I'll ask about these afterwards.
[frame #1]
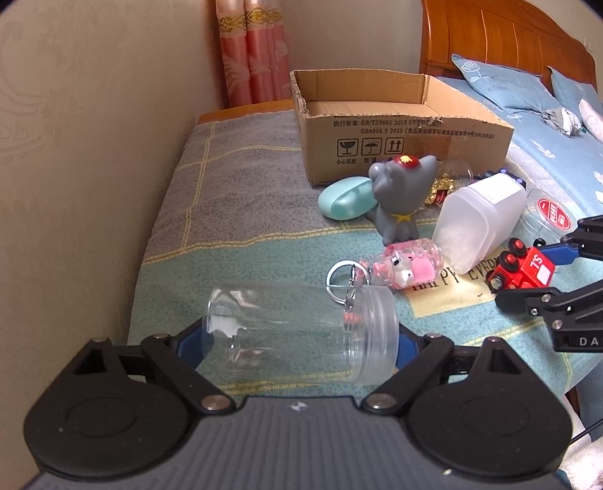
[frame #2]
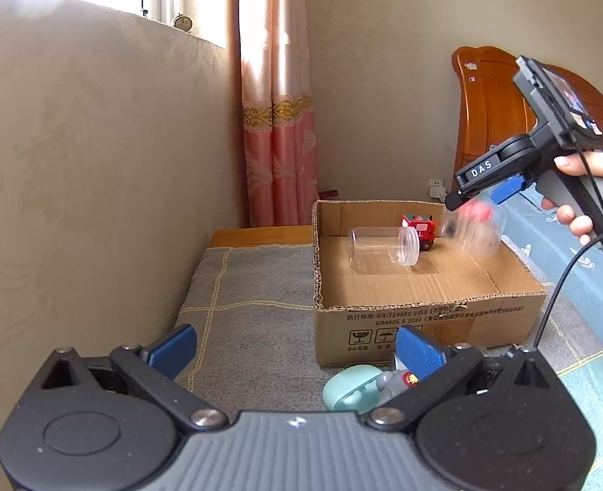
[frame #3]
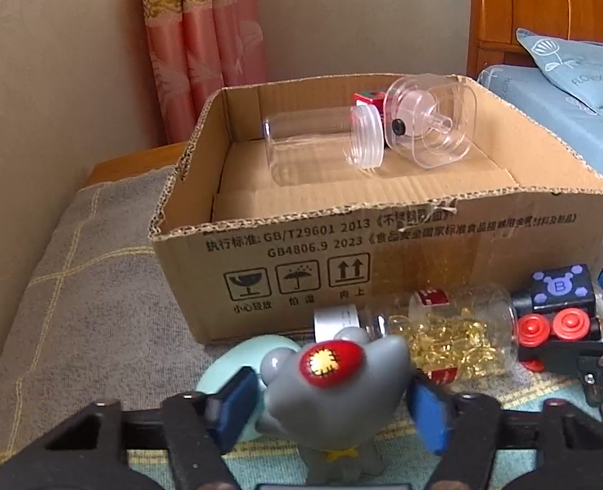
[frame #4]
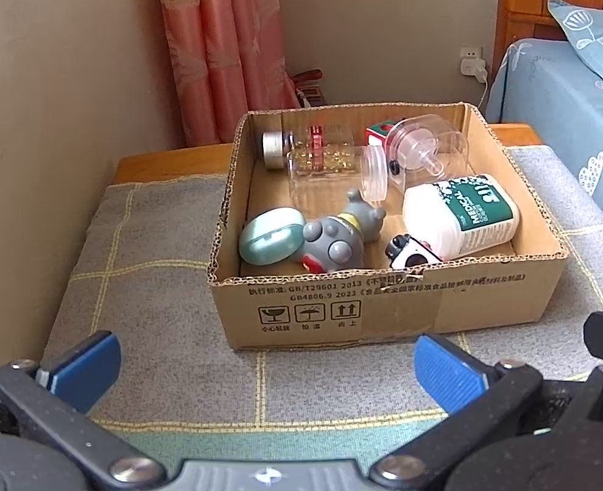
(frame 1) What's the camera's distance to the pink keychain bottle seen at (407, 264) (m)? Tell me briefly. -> 0.184 metres or so.
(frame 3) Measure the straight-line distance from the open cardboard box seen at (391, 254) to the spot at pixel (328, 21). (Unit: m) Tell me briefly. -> Approximately 1.267 metres.
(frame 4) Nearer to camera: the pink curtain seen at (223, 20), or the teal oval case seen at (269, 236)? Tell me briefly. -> The teal oval case is nearer the lens.
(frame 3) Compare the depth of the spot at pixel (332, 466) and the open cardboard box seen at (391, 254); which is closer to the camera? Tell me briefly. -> The nearer one is the spot at pixel (332, 466).
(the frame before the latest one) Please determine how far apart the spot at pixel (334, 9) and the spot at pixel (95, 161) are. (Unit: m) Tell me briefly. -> Roughly 1.048 metres.
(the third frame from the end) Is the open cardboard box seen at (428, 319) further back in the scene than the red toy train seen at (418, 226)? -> nope
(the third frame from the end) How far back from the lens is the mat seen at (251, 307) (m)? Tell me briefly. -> Close to 0.358 metres.
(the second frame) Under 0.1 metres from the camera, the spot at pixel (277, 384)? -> nope
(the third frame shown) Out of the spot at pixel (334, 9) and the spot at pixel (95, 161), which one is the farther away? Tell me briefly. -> the spot at pixel (334, 9)
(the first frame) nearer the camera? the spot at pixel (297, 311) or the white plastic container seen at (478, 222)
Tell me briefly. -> That's the spot at pixel (297, 311).
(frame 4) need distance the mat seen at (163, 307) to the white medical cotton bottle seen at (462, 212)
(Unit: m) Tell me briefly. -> Around 0.256 metres.
